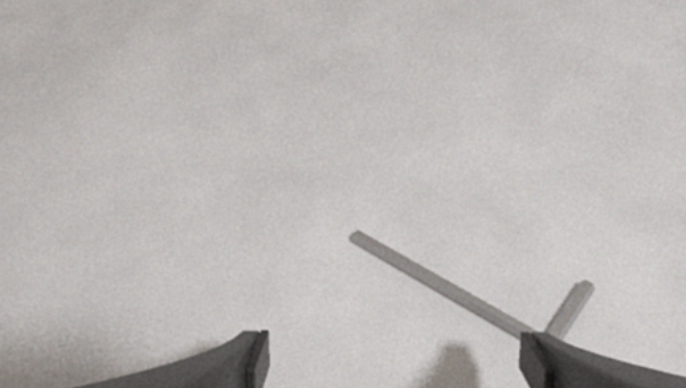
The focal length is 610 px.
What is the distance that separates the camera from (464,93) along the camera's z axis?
0.974ft

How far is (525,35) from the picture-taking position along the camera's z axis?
321 mm

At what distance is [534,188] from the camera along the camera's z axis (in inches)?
9.96

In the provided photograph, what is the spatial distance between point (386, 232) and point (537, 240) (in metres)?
0.060

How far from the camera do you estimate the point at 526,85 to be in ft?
0.969

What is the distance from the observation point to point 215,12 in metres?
0.369

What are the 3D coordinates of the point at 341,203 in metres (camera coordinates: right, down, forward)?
(-0.001, 0.004, 0.261)

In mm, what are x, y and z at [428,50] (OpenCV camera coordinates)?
(45, -74, 322)

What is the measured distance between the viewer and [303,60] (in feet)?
1.079

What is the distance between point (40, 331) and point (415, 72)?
205 mm

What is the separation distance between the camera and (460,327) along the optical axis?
21.5cm

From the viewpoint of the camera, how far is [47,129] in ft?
1.037

